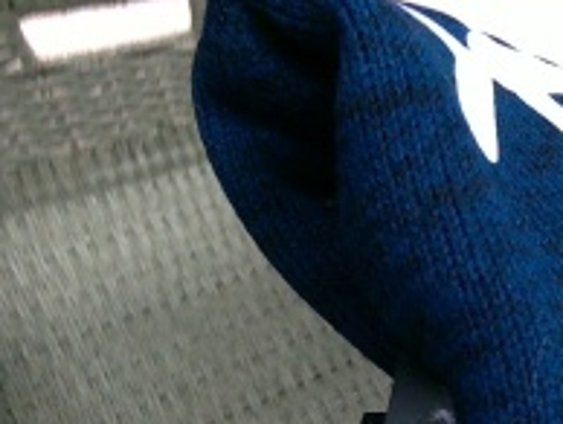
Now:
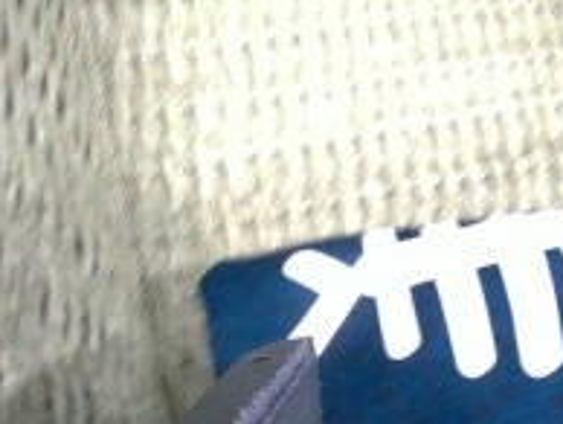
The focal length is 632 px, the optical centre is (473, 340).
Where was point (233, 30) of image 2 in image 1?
[61, 239]
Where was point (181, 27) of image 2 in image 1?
[19, 245]
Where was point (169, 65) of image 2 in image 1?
[15, 274]
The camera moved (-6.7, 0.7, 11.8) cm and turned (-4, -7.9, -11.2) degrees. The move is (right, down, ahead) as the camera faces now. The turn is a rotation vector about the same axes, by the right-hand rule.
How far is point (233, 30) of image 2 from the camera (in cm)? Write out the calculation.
Same point in image 1: (61, 239)
Lens distortion: small
Without the rotation = (61, 239) rotated by (4, 7.9, 11.2) degrees = (199, 136)
Shift in y = 136 - 30 = 106 px
Pixels from centre = 136 - 340 = -204 px
Depth = (focal length · move down - pixels from centre · move ahead) / shift = (632 · 0.7 - (-204) · 11.8) / 106 = (442.4 - (-2407.2)) / 106 = 2849.6 / 106 = 26.9 cm
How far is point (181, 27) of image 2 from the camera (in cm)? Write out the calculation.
Same point in image 1: (19, 245)
Lens distortion: too large to triangulate
Depth ≈ 25.7 cm
